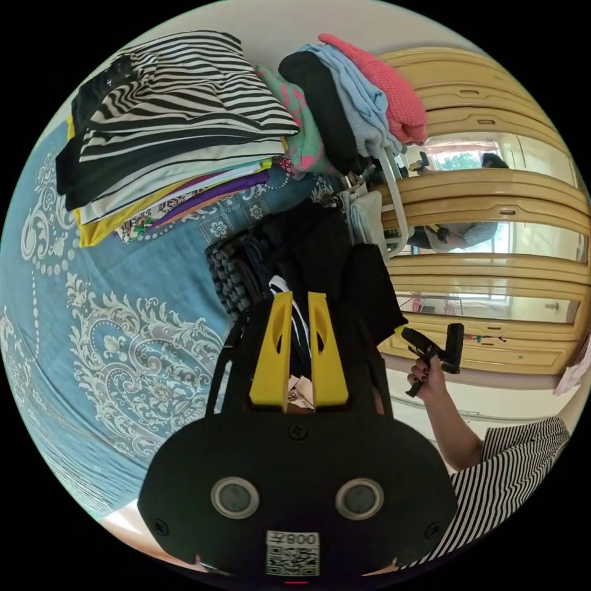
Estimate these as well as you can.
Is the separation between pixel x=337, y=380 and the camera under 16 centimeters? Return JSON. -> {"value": true}
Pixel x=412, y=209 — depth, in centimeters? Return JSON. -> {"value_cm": 56.3}
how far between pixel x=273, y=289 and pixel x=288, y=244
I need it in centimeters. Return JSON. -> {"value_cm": 7.8}
